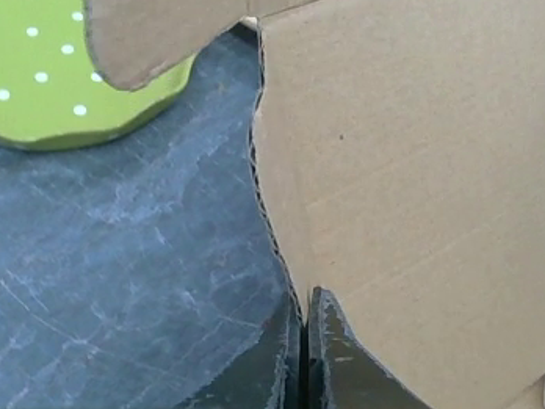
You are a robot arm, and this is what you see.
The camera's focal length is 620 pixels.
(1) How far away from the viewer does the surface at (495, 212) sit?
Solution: Around 21.2 cm.
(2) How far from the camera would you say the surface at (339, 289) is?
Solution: Around 17.8 cm.
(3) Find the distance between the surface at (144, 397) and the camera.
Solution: Around 30.0 cm.
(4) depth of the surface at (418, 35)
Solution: Around 17.0 cm.
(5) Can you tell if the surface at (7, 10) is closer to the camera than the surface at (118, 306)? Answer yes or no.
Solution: No.
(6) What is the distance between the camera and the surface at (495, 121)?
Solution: Around 19.8 cm.
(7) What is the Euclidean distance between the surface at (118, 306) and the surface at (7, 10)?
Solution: Around 23.4 cm.
